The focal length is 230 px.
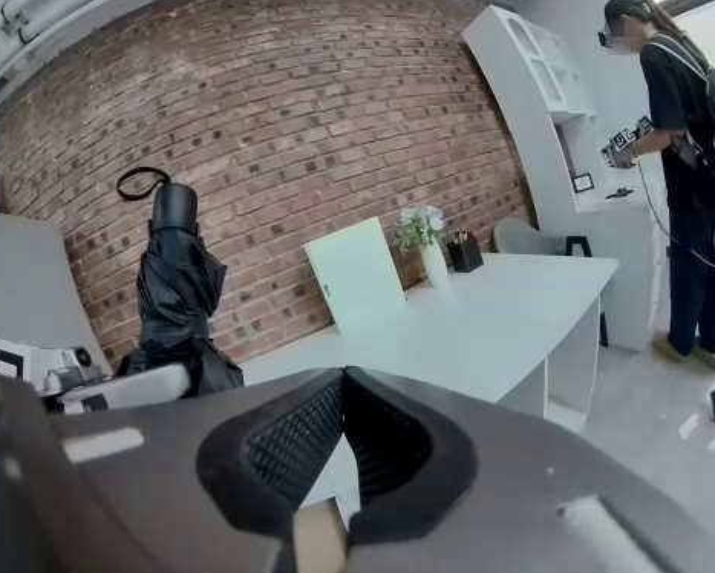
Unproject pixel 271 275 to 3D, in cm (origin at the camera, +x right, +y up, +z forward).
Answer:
(-30.0, 3.7, 78.1)

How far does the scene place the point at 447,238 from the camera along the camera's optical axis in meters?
0.973

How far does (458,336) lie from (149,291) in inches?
22.02

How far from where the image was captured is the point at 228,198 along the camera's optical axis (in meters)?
0.693

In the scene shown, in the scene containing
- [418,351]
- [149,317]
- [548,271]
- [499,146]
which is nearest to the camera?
[149,317]

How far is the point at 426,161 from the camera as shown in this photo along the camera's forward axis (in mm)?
892

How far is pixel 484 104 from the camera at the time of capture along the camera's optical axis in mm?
942

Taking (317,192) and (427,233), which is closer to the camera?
(427,233)

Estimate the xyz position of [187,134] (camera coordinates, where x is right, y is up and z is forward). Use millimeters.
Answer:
(-608, 528, 601)

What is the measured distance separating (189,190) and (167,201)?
0.077 feet

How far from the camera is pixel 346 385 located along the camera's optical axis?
10.4cm

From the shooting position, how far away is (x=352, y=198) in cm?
82.5

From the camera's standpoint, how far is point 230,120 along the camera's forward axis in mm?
640

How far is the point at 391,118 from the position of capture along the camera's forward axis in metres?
0.815

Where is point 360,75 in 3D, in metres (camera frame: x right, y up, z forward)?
(0.020, 0.877, 0.744)

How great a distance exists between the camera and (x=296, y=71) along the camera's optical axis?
0.669 meters

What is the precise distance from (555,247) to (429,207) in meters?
0.903

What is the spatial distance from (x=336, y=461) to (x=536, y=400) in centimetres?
54.4

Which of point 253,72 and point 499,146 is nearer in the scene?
point 253,72

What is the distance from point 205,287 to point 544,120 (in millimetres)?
1395

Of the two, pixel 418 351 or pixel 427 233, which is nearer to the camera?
pixel 418 351

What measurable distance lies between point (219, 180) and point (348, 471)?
2.849ft

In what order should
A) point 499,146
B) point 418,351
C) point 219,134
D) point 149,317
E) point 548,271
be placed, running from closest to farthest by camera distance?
point 149,317 → point 418,351 → point 548,271 → point 219,134 → point 499,146
